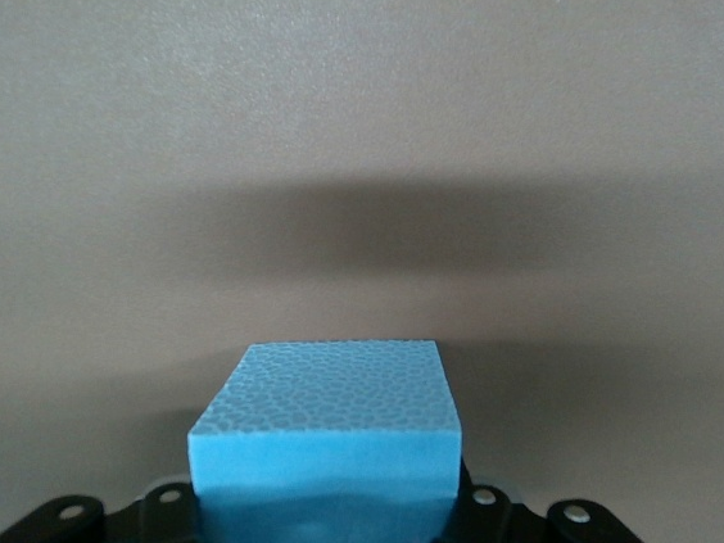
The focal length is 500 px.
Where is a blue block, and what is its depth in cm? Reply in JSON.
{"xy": [324, 451], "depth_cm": 10.3}
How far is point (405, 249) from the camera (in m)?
0.152
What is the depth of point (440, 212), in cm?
14.9
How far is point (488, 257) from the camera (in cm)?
15.4
